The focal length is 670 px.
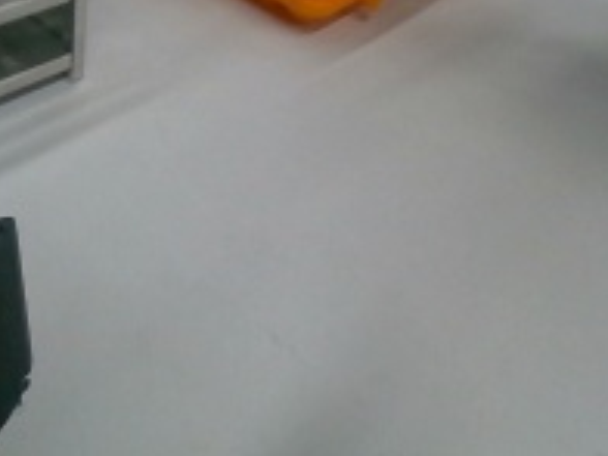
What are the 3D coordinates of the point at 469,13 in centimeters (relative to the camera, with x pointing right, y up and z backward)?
(10.4, 13.4, -41.6)

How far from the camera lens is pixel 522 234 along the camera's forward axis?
11.15 inches

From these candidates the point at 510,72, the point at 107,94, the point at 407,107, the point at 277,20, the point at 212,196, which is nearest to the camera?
the point at 212,196

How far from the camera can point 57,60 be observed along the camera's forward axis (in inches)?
10.16

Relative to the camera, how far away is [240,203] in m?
0.251

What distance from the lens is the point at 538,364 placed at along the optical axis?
0.778ft

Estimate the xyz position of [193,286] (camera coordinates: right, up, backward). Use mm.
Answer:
(-36, -19, -220)

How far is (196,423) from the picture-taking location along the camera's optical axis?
18.9 centimetres

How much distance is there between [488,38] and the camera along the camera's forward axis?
0.398 m

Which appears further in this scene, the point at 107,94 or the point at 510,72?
the point at 510,72

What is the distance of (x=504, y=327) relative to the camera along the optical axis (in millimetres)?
244

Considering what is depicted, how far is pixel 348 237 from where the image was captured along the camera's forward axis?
0.254 metres

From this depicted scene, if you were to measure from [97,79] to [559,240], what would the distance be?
0.206 metres

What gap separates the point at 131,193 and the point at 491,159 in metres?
0.168

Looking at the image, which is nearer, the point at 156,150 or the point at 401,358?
the point at 401,358

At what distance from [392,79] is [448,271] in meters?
0.124

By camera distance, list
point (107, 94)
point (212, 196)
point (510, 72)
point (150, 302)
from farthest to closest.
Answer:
point (510, 72)
point (107, 94)
point (212, 196)
point (150, 302)

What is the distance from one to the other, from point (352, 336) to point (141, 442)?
76 millimetres

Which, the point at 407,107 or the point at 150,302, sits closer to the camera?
the point at 150,302

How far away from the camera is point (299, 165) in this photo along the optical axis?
27.5 cm

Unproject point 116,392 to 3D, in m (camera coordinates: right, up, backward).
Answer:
(-0.052, -0.046, -0.188)

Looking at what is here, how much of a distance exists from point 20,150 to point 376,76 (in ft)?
0.581

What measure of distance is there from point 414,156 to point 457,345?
9.7 cm
